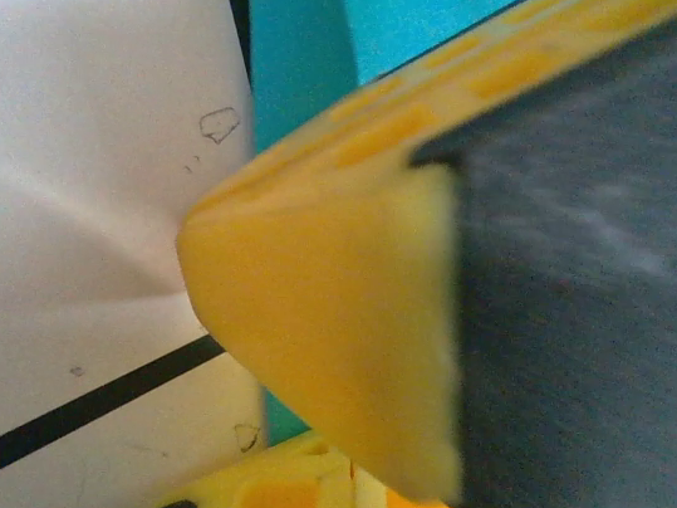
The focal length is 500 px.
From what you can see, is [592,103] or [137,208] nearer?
[592,103]

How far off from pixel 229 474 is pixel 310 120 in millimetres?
53

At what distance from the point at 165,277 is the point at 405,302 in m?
0.04

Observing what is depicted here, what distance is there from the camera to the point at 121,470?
0.220ft

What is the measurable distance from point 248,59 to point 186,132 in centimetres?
1.4

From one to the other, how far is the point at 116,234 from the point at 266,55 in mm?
33

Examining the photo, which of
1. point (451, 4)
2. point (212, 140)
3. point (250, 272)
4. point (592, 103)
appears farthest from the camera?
point (451, 4)

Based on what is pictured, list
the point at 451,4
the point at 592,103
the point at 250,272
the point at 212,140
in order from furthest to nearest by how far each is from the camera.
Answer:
the point at 451,4 > the point at 212,140 > the point at 250,272 > the point at 592,103

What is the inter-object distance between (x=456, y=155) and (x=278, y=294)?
2.2cm

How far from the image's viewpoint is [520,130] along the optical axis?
3.1 cm

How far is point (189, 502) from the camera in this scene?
0.06 meters

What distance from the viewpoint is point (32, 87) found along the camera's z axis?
0.06m

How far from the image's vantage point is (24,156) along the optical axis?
56mm

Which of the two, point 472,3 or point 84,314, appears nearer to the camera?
point 84,314

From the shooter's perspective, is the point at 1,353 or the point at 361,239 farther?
the point at 1,353

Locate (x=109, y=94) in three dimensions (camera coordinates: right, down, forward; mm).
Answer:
(-28, -19, 61)

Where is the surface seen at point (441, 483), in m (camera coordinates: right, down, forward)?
(0.010, 0.021, 0.045)

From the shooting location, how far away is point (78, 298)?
6.1 cm

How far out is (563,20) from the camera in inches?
1.96

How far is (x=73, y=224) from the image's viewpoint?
0.06 metres

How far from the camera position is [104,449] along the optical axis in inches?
2.57

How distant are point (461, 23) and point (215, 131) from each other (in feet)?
0.19

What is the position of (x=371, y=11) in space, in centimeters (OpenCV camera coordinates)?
(0.5, -4.1, 8.5)
